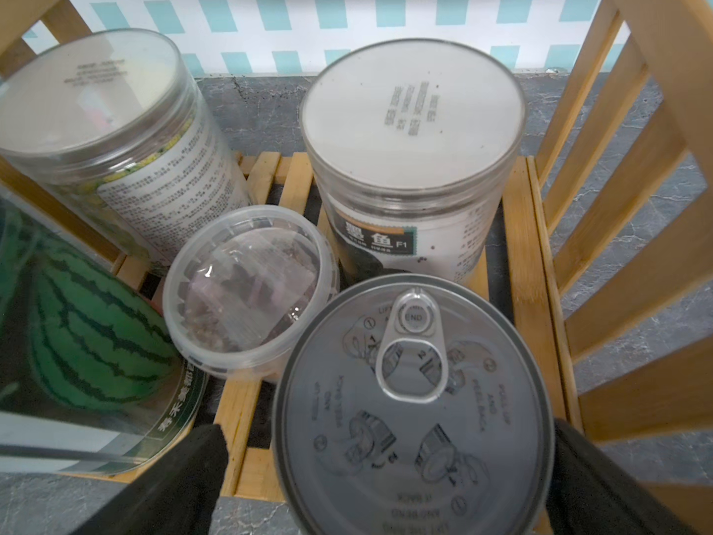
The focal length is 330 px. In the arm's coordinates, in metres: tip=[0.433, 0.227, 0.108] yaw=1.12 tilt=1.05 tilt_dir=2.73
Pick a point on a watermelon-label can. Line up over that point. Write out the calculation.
Watermelon-label can: pixel (39, 323)
Spot straight below the gripper: (381, 450)
Offset right in the picture ≈ -0.099 m
Offset up in the picture ≈ 0.029 m
Picture right, in the arm's axes = (cos(yaw), sin(yaw)) = (cos(1.12), sin(1.12)) = (0.436, 0.900)
Picture up, in the arm's axes = (-sin(yaw), cos(yaw)) = (-0.900, 0.436)
Move = offset right × picture right + offset up × picture up = -0.099 × (0.436, 0.900) + 0.029 × (-0.900, 0.436) = (-0.069, -0.076) m
New position = tip + move = (0.433, 0.227) + (-0.069, -0.076) = (0.364, 0.151) m
Length of the move = √((-0.069)² + (-0.076)²) = 0.103 m
Lined up before moving (within 0.02 m)? 0.103 ≥ 0.02, so no
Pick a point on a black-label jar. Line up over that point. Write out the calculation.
Black-label jar: pixel (413, 106)
Spot straight below the gripper: (381, 450)
Offset right in the picture ≈ 0.014 m
Offset up in the picture ≈ 0.107 m
Picture right, in the arm's axes = (cos(yaw), sin(yaw)) = (cos(1.12), sin(1.12)) = (0.436, 0.900)
Picture up, in the arm's axes = (-sin(yaw), cos(yaw)) = (-0.900, 0.436)
Move = offset right × picture right + offset up × picture up = 0.014 × (0.436, 0.900) + 0.107 × (-0.900, 0.436) = (-0.090, 0.059) m
New position = tip + move = (0.433, 0.227) + (-0.090, 0.059) = (0.343, 0.286) m
Length of the move = √((-0.090)² + 0.059²) = 0.108 m
Lined up before moving (within 0.02 m)? 0.108 ≥ 0.02, so no
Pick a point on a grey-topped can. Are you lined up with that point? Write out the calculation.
Grey-topped can: pixel (413, 410)
Spot straight below the gripper: (381, 450)
Offset right in the picture ≈ 0.009 m
Offset up in the picture ≈ 0.009 m
Picture right, in the arm's axes = (cos(yaw), sin(yaw)) = (cos(1.12), sin(1.12)) = (0.436, 0.900)
Picture up, in the arm's axes = (-sin(yaw), cos(yaw)) = (-0.900, 0.436)
Move = offset right × picture right + offset up × picture up = 0.009 × (0.436, 0.900) + 0.009 × (-0.900, 0.436) = (-0.004, 0.012) m
New position = tip + move = (0.433, 0.227) + (-0.004, 0.012) = (0.429, 0.239) m
Length of the move = √((-0.004)² + 0.012²) = 0.013 m
Lined up (within 0.02 m)? 0.013 < 0.02, so yes
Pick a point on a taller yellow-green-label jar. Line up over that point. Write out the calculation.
Taller yellow-green-label jar: pixel (86, 96)
Spot straight below the gripper: (381, 450)
Offset right in the picture ≈ -0.129 m
Offset up in the picture ≈ 0.126 m
Picture right, in the arm's axes = (cos(yaw), sin(yaw)) = (cos(1.12), sin(1.12)) = (0.436, 0.900)
Picture up, in the arm's axes = (-sin(yaw), cos(yaw)) = (-0.900, 0.436)
Move = offset right × picture right + offset up × picture up = -0.129 × (0.436, 0.900) + 0.126 × (-0.900, 0.436) = (-0.170, -0.061) m
New position = tip + move = (0.433, 0.227) + (-0.170, -0.061) = (0.263, 0.166) m
Length of the move = √((-0.170)² + (-0.061)²) = 0.181 m
Lined up before moving (within 0.02 m)? 0.181 ≥ 0.02, so no
